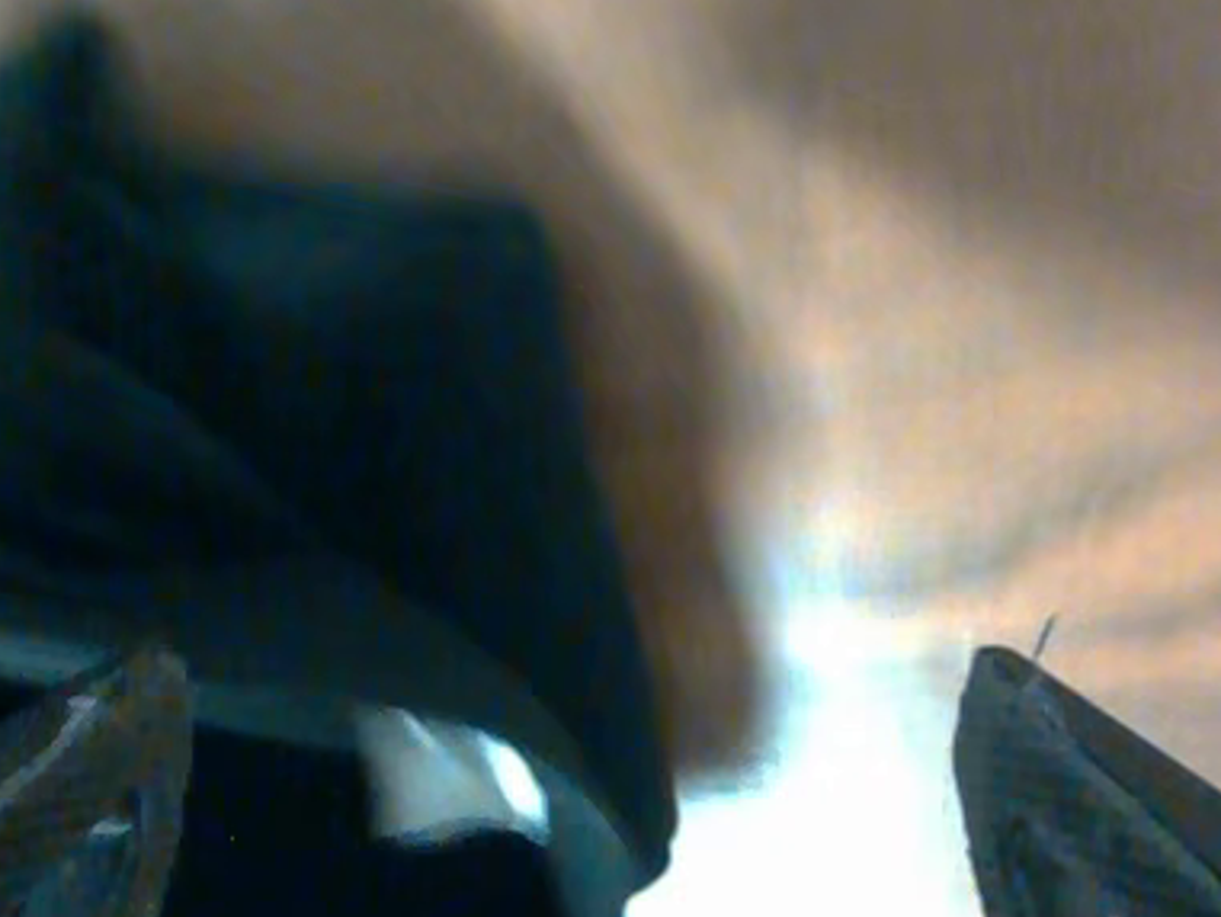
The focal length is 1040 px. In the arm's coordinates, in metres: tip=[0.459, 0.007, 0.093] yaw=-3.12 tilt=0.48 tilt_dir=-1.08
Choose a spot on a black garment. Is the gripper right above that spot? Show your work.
Black garment: at (238, 488)
Where the gripper would land: (703, 526)
Error right in the picture ~ -0.097 m
Error up in the picture ~ 0.004 m
Picture right, in the arm's axes = (cos(yaw), sin(yaw)) = (cos(-3.12), sin(-3.12)) = (-1.000, -0.022)
Picture up, in the arm's axes = (-sin(yaw), cos(yaw)) = (0.022, -1.000)
Move = error right * picture right + error up * picture up = -0.097 * (-1.000, -0.022) + 0.004 * (0.022, -1.000) = (0.097, -0.002) m
Target = tip + move = (0.459, 0.007) + (0.097, -0.002) = (0.556, 0.005) m
Distance to move = sqrt(0.097**2 + (-0.002)**2) = 0.097 m
Lined up (within 0.02 m)? 0.097 >= 0.02, so no
